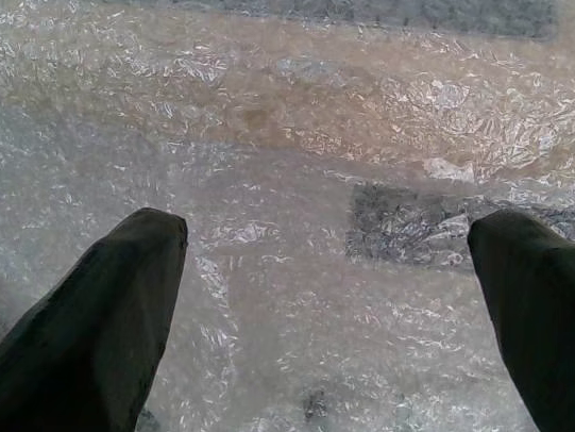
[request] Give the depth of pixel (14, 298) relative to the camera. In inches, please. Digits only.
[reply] 10.9
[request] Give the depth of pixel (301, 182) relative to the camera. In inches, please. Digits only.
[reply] 7.8
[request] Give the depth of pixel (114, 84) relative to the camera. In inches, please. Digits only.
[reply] 7.4
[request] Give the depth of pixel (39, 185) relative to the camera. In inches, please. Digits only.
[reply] 8.8
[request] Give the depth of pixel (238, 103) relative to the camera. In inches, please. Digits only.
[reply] 7.1
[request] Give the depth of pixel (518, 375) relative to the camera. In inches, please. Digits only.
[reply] 3.3
